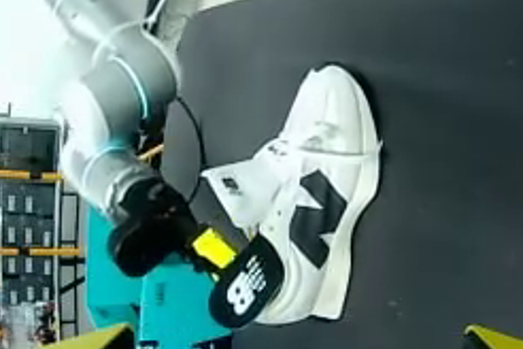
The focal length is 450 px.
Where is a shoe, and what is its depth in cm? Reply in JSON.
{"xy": [305, 192], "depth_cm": 44.5}
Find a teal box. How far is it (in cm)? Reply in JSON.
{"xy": [181, 341], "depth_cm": 62.9}
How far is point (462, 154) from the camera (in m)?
0.383
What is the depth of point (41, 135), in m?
2.556
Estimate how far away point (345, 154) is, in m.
0.442
